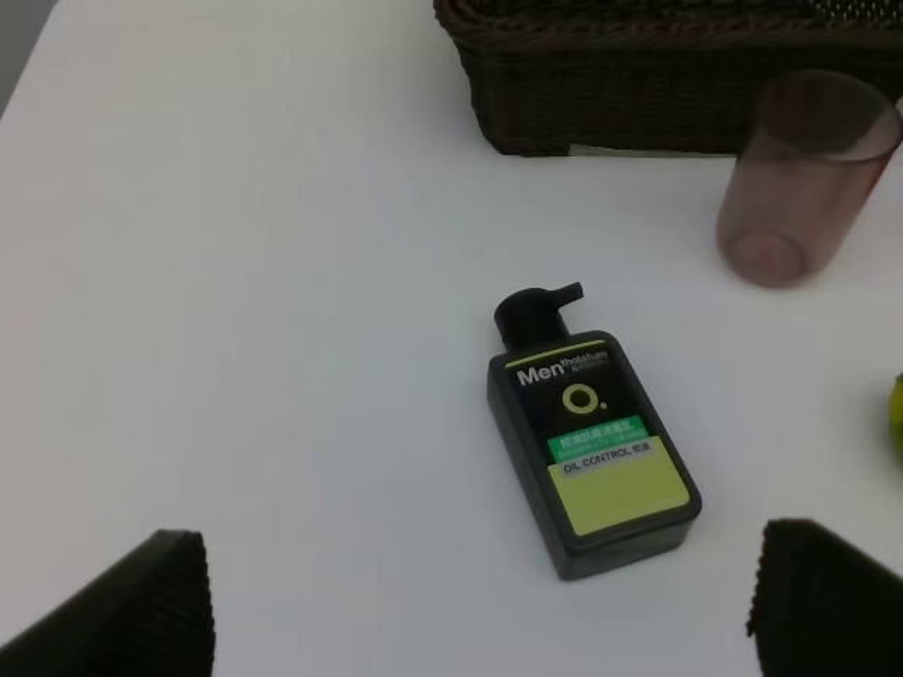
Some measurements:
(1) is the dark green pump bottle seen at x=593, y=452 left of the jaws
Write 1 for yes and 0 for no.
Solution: 0
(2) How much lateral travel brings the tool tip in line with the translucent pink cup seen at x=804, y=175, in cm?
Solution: Best guess: 16.0 centimeters to the right.
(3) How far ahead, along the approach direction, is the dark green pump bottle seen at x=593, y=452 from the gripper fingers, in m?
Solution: Still 0.225 meters.
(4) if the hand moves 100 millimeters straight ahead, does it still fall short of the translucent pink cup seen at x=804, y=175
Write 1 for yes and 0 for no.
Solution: 1
